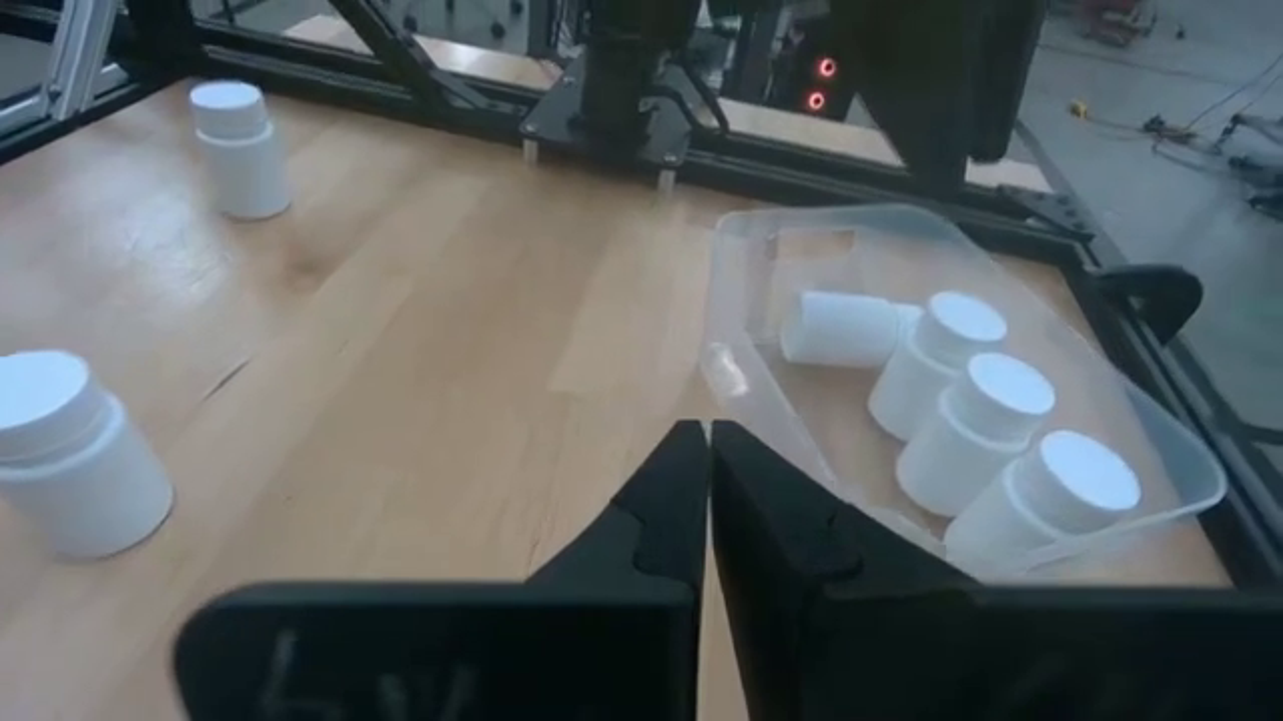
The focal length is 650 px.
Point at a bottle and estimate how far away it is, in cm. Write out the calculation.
Location: (243, 153)
Edges: (205, 158), (274, 139)
Size in pixels = √((274 - 205)² + (158 - 139)²) = 72 px
True size ≈ 3.8 cm
Distance = focal length × true size / size in pixels = 650 × 3.8 / 72 = 34.3 cm
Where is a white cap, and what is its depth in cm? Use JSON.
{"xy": [1075, 481], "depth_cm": 23.5}
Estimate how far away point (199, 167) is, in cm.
42.4
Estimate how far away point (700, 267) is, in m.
0.421
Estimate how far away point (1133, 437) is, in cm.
26.8
